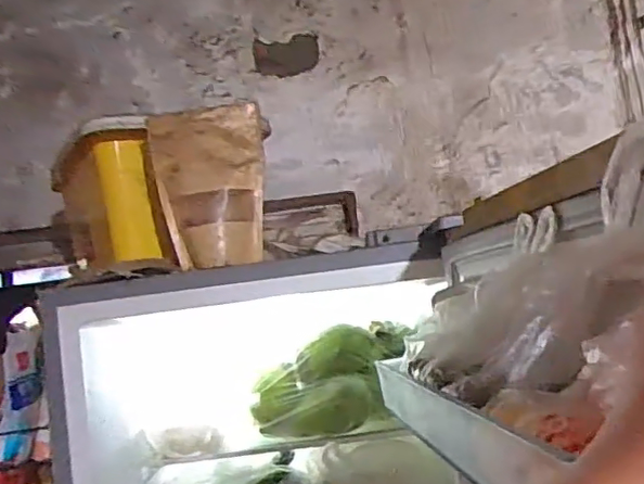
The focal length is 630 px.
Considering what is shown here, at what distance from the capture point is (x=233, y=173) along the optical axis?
29.98 inches

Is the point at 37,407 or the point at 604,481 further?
the point at 37,407

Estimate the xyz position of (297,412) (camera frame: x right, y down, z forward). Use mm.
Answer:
(-34, 239, 875)

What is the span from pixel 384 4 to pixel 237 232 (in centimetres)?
81.6

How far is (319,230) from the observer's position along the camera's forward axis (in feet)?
4.575

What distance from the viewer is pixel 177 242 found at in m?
0.790

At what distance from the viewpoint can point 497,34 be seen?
4.458 ft

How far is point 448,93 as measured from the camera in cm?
135.3

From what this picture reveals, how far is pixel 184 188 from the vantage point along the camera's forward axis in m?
0.762

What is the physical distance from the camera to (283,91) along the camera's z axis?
53.13 inches

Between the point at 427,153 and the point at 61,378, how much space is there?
875 mm

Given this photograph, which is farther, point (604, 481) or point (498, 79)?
point (498, 79)

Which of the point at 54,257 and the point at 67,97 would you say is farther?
the point at 54,257

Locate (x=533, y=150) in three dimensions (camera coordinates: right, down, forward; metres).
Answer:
(0.456, -0.197, 1.346)

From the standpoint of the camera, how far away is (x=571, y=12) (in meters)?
1.358

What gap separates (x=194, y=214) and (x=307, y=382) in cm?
30.7

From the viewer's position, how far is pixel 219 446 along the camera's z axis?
932 millimetres

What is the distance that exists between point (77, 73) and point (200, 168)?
75.1 cm

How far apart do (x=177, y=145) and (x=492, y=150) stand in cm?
77.7

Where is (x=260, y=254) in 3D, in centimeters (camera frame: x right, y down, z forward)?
(-7.7, 1.6, 78.8)

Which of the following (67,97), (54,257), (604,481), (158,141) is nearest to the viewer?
(604,481)

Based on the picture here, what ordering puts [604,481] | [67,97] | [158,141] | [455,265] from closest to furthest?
[604,481]
[455,265]
[158,141]
[67,97]

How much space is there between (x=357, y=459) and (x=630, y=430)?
2.358ft
